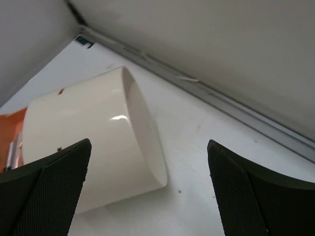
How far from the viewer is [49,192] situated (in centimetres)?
9.1

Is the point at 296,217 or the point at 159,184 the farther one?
the point at 159,184

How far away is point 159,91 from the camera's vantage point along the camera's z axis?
577 millimetres

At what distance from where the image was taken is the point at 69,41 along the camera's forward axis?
81.9cm

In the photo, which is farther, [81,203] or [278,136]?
[278,136]

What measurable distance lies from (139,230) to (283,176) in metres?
0.41

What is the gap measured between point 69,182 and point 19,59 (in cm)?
86.5

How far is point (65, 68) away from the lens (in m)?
0.74

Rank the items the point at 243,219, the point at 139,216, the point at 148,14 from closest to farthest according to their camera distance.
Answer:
the point at 243,219
the point at 139,216
the point at 148,14

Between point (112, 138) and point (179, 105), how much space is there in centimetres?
30.9

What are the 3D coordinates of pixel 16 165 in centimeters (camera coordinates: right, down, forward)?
(-26.0, 8.8, 35.4)

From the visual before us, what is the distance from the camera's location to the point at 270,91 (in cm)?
39.5

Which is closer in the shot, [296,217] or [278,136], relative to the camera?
[296,217]

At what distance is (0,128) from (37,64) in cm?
54.8

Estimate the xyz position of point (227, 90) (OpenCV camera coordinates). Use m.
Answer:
(0.180, -0.070, 0.506)

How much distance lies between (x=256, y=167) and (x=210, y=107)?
43.1 centimetres

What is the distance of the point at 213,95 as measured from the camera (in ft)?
1.74

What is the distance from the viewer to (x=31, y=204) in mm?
78

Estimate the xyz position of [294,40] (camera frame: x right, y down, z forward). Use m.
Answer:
(0.200, -0.113, 0.285)

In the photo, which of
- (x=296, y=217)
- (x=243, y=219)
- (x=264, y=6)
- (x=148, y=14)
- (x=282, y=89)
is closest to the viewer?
(x=296, y=217)

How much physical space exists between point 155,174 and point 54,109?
183 mm

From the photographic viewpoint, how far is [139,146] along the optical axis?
0.865 ft

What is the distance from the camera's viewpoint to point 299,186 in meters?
0.06
